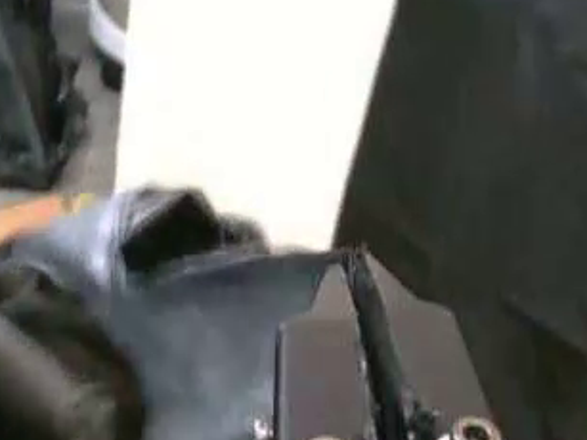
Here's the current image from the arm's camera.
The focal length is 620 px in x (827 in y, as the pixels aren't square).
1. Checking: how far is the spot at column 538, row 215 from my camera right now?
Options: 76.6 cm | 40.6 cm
40.6 cm
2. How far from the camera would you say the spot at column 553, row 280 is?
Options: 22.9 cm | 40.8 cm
40.8 cm
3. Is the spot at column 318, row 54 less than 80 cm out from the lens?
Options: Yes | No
Yes
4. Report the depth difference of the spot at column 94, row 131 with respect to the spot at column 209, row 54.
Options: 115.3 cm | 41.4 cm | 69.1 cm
41.4 cm
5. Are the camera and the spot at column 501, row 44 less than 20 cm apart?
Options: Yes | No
No
